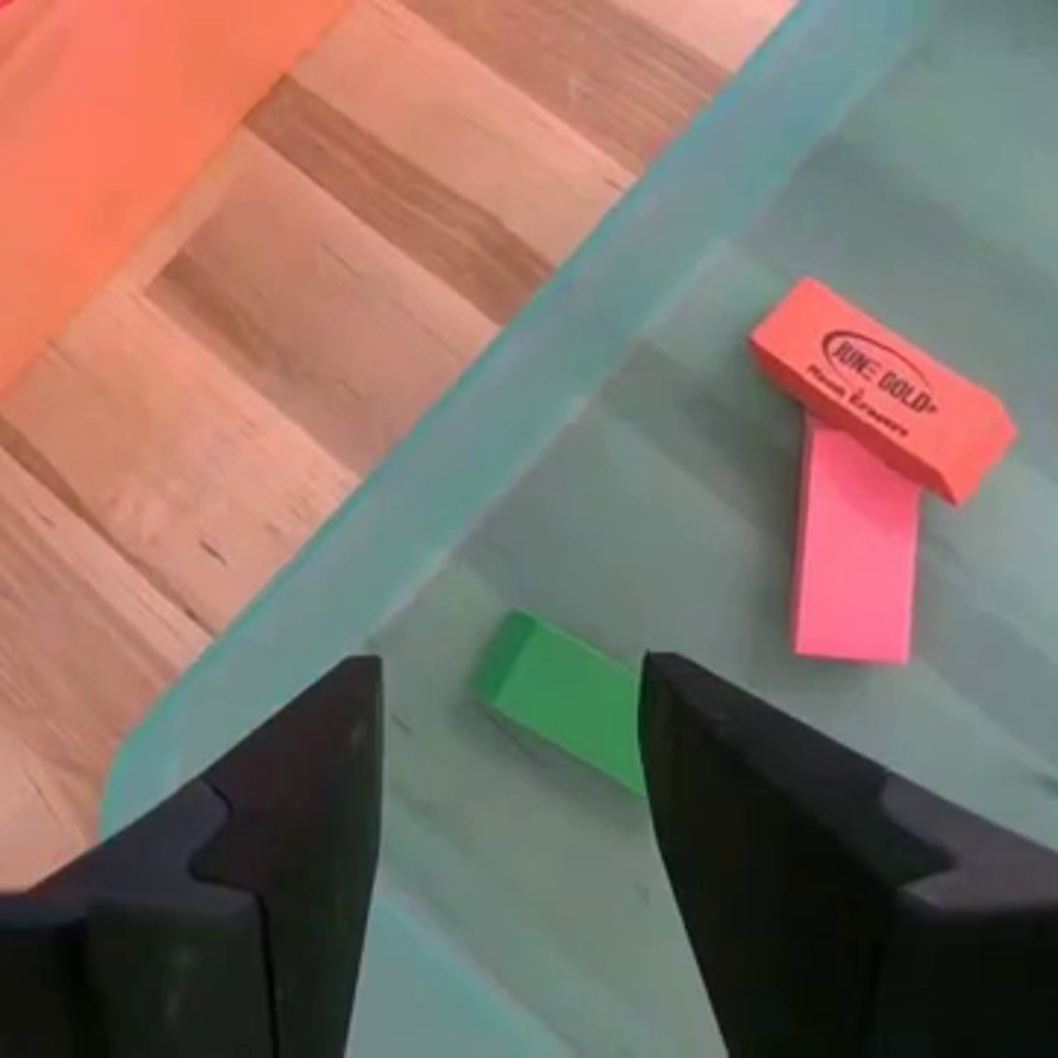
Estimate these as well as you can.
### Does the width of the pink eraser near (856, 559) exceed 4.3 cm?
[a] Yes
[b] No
b

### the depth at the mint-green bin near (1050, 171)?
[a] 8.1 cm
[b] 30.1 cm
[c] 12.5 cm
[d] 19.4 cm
d

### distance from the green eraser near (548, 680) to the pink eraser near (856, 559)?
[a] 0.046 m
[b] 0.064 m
b

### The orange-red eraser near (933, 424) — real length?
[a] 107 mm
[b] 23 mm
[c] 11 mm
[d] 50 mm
d

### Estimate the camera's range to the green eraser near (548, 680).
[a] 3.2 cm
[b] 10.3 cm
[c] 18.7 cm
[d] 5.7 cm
c

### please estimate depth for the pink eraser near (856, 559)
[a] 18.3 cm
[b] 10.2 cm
a

